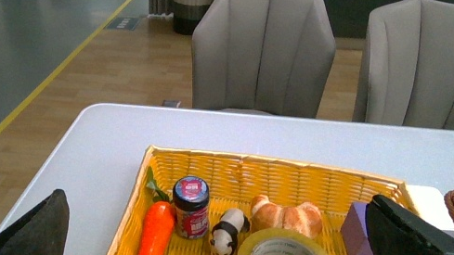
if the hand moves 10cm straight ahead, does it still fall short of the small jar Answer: yes
